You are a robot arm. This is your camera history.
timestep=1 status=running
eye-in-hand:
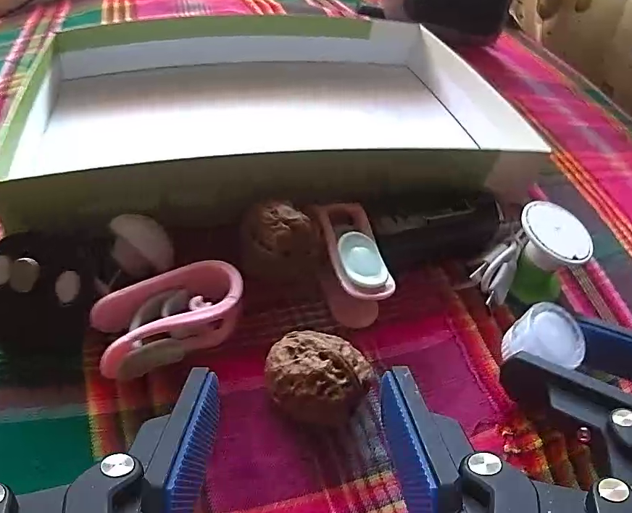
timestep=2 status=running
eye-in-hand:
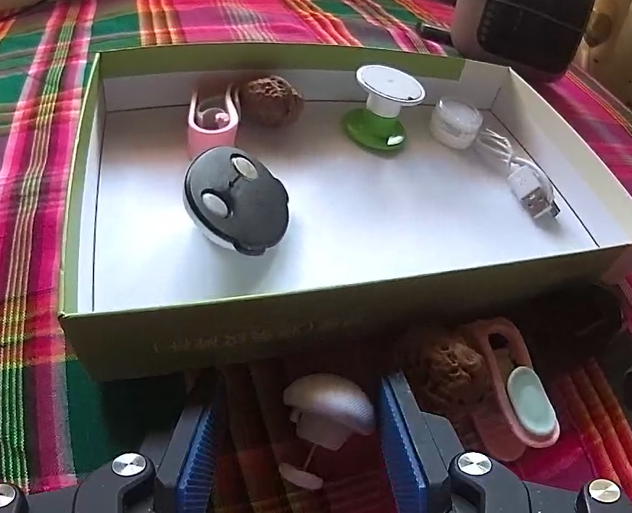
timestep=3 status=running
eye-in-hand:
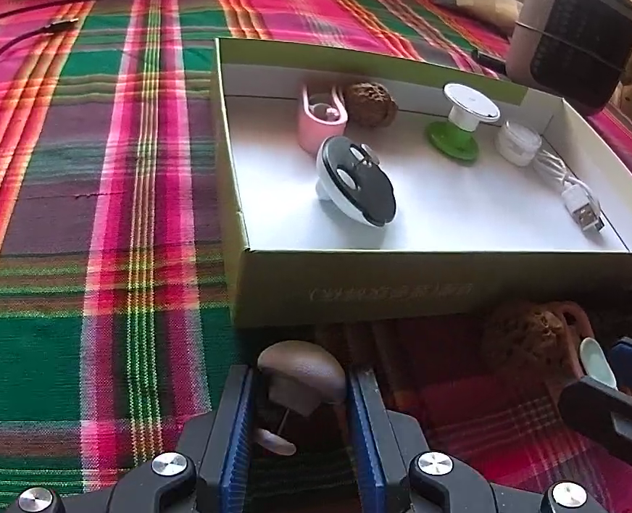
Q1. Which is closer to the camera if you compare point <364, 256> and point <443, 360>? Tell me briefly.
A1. Should be point <364, 256>.

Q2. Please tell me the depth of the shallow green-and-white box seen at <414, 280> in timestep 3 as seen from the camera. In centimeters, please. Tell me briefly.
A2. That's 13.5 cm.

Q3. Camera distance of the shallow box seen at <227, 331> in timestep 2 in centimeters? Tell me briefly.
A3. Close to 11.1 cm.

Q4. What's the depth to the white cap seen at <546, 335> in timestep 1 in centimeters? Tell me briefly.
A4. 13.7 cm, roughly.

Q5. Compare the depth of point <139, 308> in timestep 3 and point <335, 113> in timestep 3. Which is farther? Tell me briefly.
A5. Point <335, 113> in timestep 3 is farther.

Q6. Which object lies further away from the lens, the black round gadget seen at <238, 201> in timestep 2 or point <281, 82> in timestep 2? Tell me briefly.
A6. Point <281, 82> in timestep 2 is farther.

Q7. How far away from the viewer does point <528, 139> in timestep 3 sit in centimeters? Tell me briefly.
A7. The camera is 24.4 cm from point <528, 139> in timestep 3.

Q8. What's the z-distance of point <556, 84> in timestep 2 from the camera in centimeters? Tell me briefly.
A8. It's roughly 36.3 cm from the lens.

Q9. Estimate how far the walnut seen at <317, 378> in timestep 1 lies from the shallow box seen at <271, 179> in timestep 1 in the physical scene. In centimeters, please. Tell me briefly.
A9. Looks like 7.6 cm.

